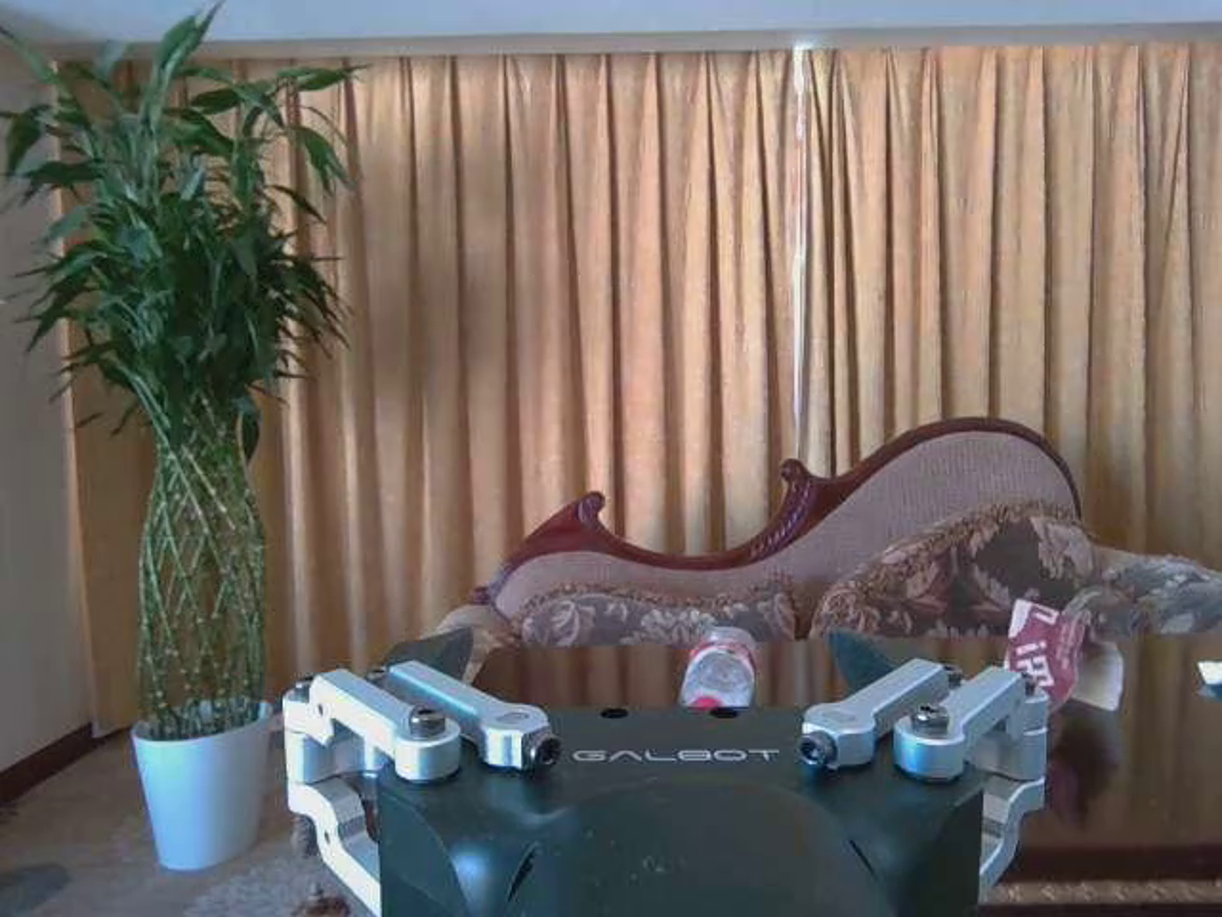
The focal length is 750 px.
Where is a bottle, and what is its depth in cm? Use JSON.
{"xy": [718, 669], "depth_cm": 68.2}
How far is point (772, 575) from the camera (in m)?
1.952
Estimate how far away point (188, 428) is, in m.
1.877
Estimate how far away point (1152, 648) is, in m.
0.824
